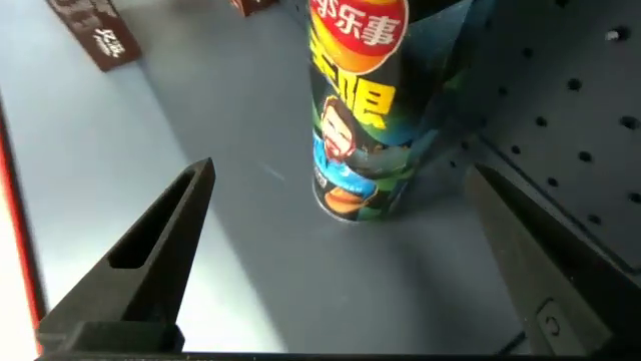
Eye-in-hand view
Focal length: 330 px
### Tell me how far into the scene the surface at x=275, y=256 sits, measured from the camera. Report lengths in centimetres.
I'd estimate 23.9 centimetres.

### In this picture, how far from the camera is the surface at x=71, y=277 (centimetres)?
It's roughly 23.4 centimetres from the lens.

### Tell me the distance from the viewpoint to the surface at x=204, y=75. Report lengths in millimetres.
320 millimetres from the camera.

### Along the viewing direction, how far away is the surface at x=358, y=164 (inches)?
Estimated at 6.8 inches.

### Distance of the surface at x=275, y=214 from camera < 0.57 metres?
Yes.

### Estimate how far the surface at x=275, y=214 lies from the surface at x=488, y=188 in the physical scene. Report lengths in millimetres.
Around 175 millimetres, point to point.

